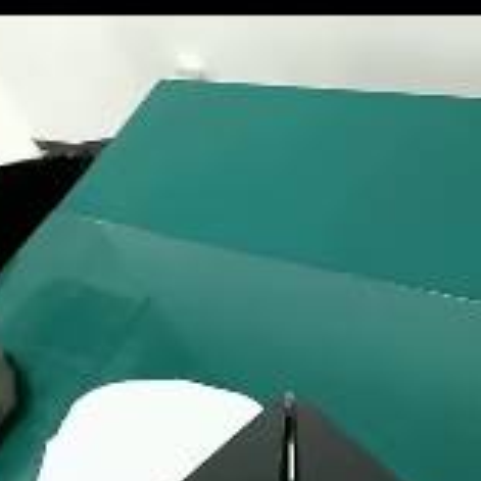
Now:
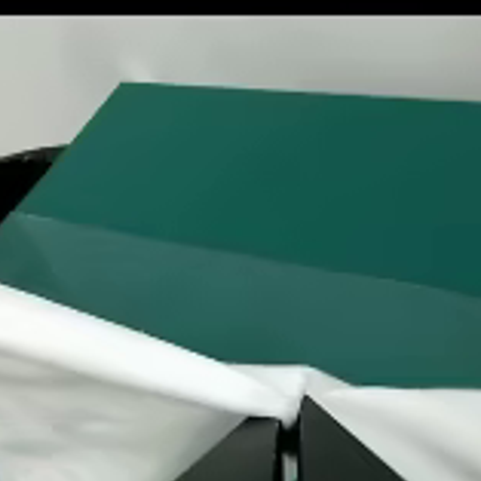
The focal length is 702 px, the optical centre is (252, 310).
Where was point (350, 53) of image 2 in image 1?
[398, 37]
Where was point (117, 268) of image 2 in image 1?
[151, 267]
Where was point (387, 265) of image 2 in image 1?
[420, 273]
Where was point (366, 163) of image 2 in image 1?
[405, 161]
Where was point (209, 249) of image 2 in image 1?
[241, 250]
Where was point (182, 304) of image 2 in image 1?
[211, 308]
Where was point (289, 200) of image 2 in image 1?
[324, 200]
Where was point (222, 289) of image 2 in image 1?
[251, 293]
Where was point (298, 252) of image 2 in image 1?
[330, 256]
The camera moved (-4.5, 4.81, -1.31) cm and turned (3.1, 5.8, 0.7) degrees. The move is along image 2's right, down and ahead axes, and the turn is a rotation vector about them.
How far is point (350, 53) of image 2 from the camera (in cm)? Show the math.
In image 1: (398, 37)
Lens distortion: small
Corrected for the turn = (398, 37) rotated by (-3.1, -5.8, -0.7) degrees = (320, 82)
Disparity in x = 320 − 350 = -30 px
Pixels from centre = 320 − 252 = 68 px
Depth = (focal length × move right − pixels from centre × move ahead) ÷ disparity = (702 × (-4.5) − 68 × (-1.31)) ÷ (-30) = (-3159 − (-89.08)) ÷ (-30) = -3069.92 ÷ (-30) = 102.3 cm
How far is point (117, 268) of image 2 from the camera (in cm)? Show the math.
In image 1: (151, 267)
Lens distortion: small
Corrected for the turn = (151, 267) rotated by (-3.1, -5.8, -0.7) degrees = (77, 306)
Disparity in x = 77 − 117 = -40 px
Pixels from centre = 77 − 252 = -175 px
Depth = (focal length × move right − pixels from centre × move ahead) ÷ disparity = (702 × (-4.5) − (-175) × (-1.31)) ÷ (-40) = (-3159 − 229.25) ÷ (-40) = -3388.25 ÷ (-40) = 84.7 cm
